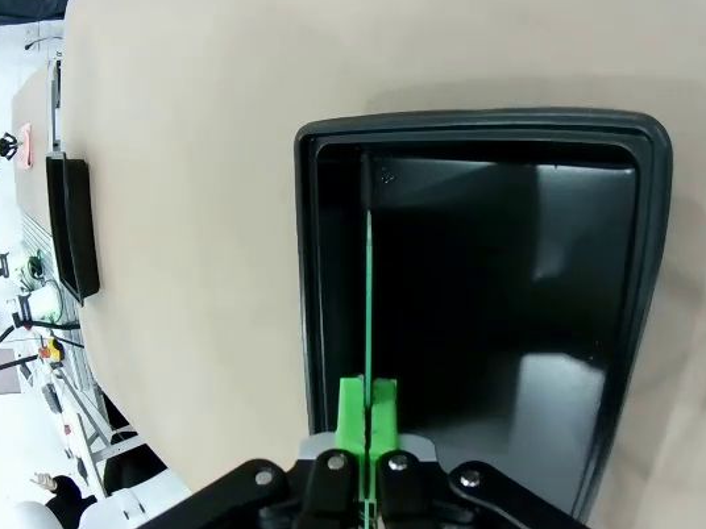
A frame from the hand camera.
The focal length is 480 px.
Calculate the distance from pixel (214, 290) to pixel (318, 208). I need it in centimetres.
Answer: 16.0 cm
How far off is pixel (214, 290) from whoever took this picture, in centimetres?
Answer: 32.3 cm
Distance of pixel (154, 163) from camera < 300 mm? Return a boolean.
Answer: false
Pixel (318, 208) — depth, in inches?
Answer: 7.6 in
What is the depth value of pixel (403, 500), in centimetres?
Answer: 8.9 cm
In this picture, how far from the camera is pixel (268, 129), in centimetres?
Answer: 24.9 cm
